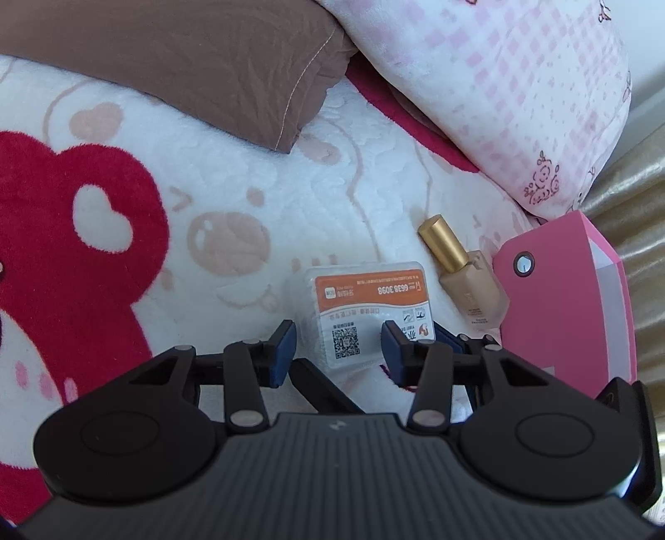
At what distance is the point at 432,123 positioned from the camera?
0.290 metres

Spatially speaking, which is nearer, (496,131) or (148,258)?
(148,258)

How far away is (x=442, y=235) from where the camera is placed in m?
0.237

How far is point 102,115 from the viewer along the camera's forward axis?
131mm

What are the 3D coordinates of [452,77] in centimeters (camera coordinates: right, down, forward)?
(9.1, -13.9, 20.0)

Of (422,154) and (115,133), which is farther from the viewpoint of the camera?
(422,154)

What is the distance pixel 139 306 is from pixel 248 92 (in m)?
0.138

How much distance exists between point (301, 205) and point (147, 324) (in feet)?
0.381

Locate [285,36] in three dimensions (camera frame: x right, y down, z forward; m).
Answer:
(-0.031, -0.136, 0.155)

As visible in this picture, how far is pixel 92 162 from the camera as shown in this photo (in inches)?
4.96

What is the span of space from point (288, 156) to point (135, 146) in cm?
10.0

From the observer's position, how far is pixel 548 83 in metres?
0.252

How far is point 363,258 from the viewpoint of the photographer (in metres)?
0.209

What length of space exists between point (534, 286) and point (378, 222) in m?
0.170

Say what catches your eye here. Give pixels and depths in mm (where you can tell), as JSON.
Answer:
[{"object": "gold curtain", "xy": [640, 200]}, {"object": "pink checked pillow", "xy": [499, 83], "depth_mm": 222}, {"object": "gold cap", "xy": [444, 244], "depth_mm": 238}, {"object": "brown pillow", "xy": [187, 62], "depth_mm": 141}, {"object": "pink storage box", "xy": [570, 308], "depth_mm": 213}]

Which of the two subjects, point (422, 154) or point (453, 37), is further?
point (422, 154)

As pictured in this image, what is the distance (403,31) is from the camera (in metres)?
0.159

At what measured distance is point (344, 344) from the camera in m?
0.155
